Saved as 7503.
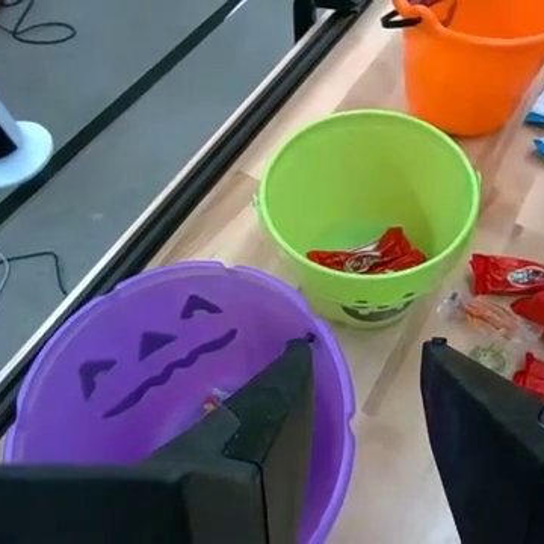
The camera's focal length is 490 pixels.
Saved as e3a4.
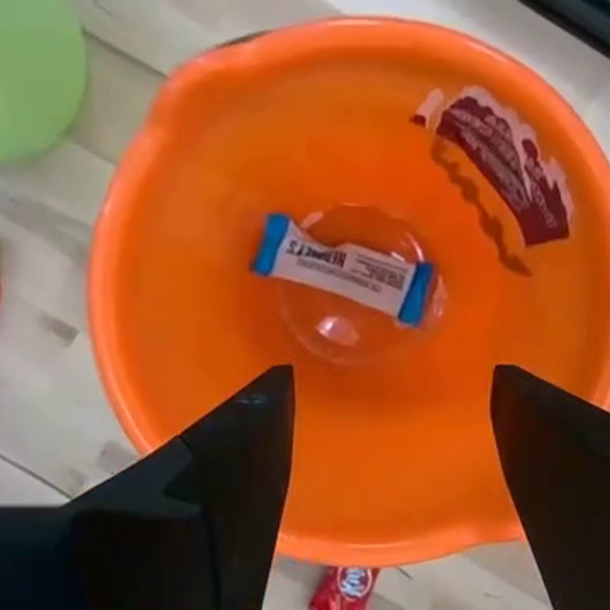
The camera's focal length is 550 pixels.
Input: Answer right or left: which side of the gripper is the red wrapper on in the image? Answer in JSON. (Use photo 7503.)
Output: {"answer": "right"}
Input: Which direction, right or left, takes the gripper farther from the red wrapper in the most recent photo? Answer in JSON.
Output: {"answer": "left"}
